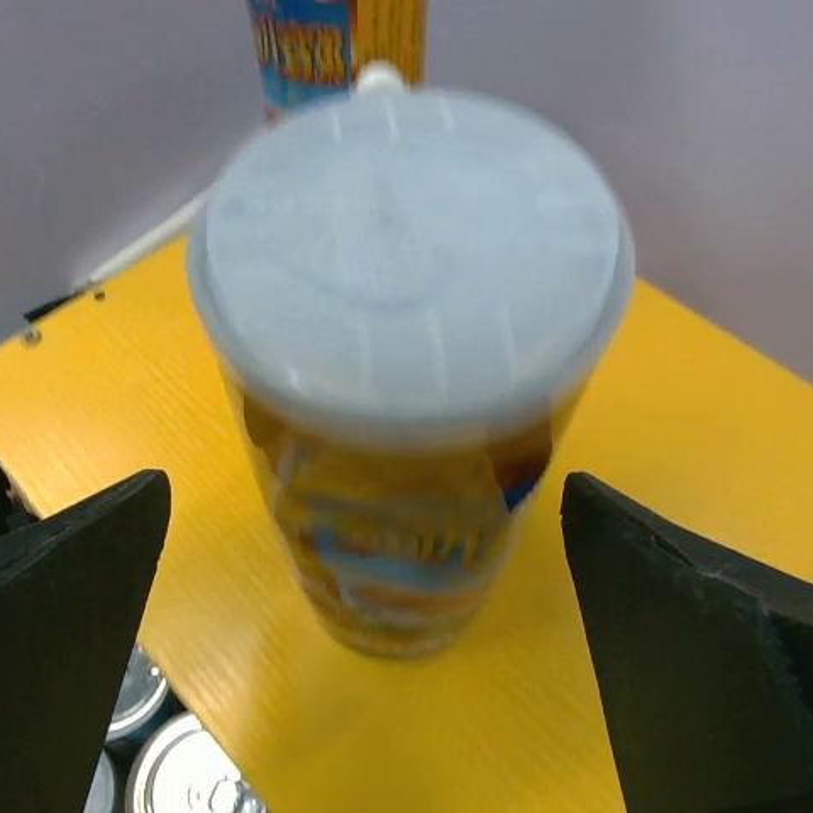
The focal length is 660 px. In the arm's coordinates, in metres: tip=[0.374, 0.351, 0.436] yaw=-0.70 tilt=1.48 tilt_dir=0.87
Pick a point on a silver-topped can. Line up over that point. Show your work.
Silver-topped can: pixel (183, 771)
Going straight down, the gripper lands at: (363, 488)
Gap right in the image ≈ -0.110 m
Gap up in the image ≈ -0.027 m
Image right, in the arm's axes = (cos(yaw), sin(yaw)) = (cos(-0.70), sin(-0.70)) = (0.765, -0.644)
Image up, in the arm's axes = (-sin(yaw), cos(yaw)) = (0.644, 0.765)
Move = gap right · image right + gap up · image up = -0.110 · (0.765, -0.644) + (-0.027) · (0.644, 0.765) = (-0.102, 0.050) m
Goal = tip + move = (0.374, 0.351) + (-0.102, 0.050) = (0.272, 0.401) m
Distance to move = √((-0.102)² + 0.050²) = 0.114 m
Lined up before moving (within 0.02 m)? 0.114 ≥ 0.02, so no
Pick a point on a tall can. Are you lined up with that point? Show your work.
Tall can: pixel (315, 43)
Going straight down, the gripper lands at: (363, 488)
Gap right in the image ≈ -0.020 m
Gap up in the image ≈ 0.152 m
Image right, in the arm's axes = (cos(yaw), sin(yaw)) = (cos(-0.70), sin(-0.70)) = (0.765, -0.644)
Image up, in the arm's axes = (-sin(yaw), cos(yaw)) = (0.644, 0.765)
Move = gap right · image right + gap up · image up = -0.020 · (0.765, -0.644) + 0.152 · (0.644, 0.765) = (0.083, 0.129) m
Goal = tip + move = (0.374, 0.351) + (0.083, 0.129) = (0.457, 0.480) m
Distance to move = √(0.083² + 0.129²) = 0.153 m
Lined up (within 0.02 m)? 0.153 ≥ 0.02, so no
